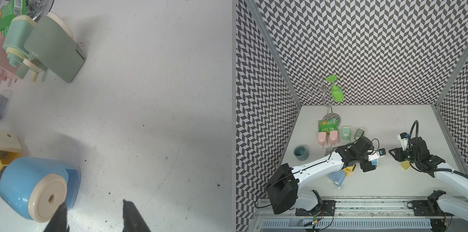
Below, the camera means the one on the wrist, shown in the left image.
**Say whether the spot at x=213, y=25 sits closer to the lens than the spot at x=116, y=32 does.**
Yep

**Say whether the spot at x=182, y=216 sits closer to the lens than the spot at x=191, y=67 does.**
Yep

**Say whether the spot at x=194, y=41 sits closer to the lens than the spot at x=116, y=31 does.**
Yep

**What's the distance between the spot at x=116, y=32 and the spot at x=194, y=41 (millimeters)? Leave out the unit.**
114

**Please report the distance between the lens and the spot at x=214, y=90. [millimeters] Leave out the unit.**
200

